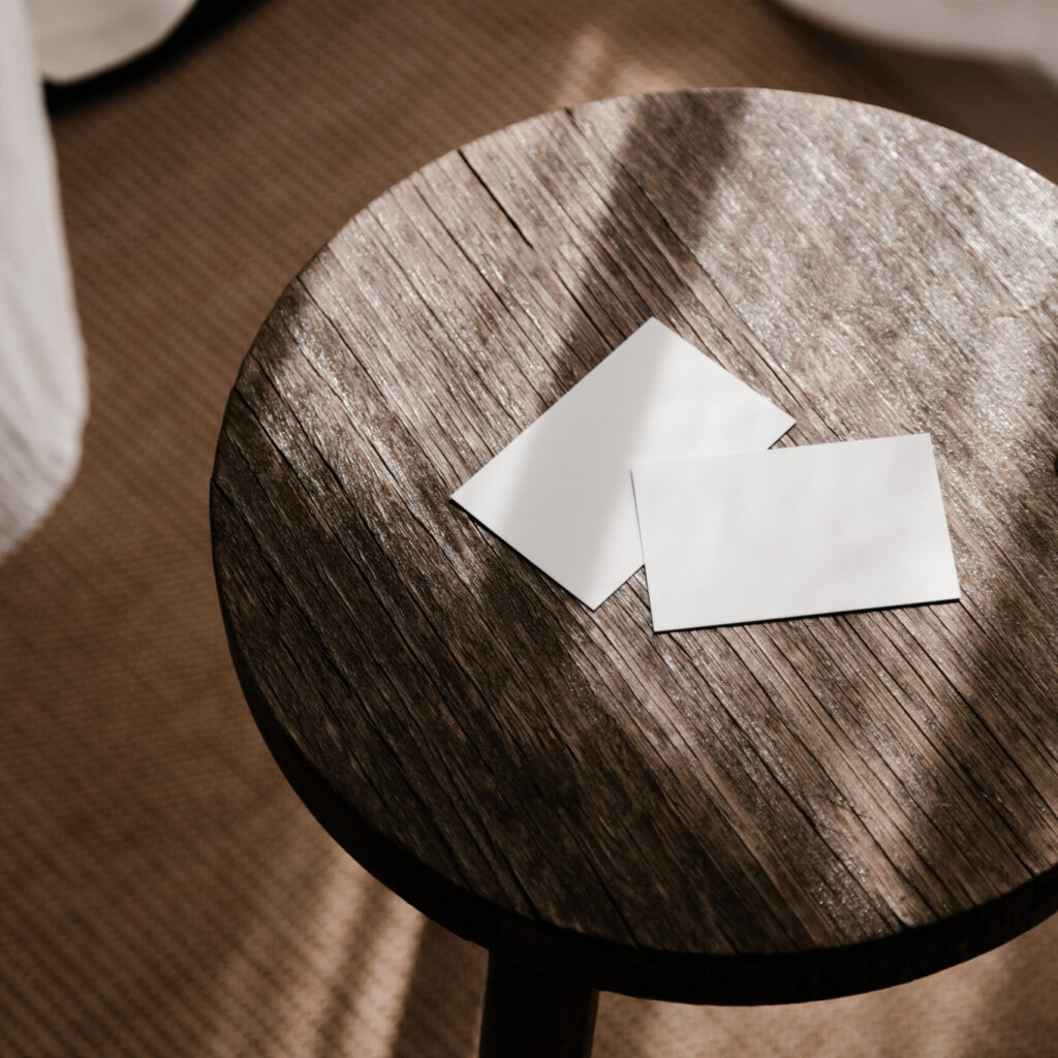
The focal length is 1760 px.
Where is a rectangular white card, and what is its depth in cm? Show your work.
Pixel: (601, 449)
Edge pixels: (509, 541), (721, 367)
Size in the image = √((721 − 509)² + (541 − 367)²) = 274 px
Physical size ≈ 7.9 cm
Depth = focal length × physical size ÷ size in the image = 1760 × 7.9 ÷ 274 = 50.7 cm
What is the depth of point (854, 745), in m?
0.460
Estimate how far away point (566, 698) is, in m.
0.468
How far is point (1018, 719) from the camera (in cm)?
46.1
